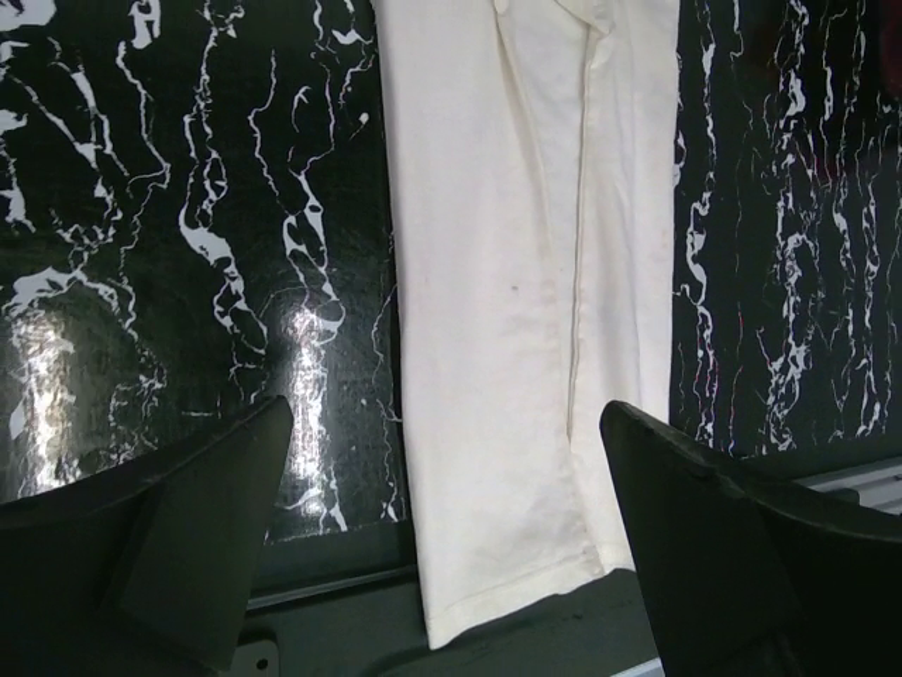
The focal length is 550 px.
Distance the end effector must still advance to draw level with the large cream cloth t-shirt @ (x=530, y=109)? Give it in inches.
11.4 inches
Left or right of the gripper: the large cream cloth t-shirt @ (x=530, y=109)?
Right
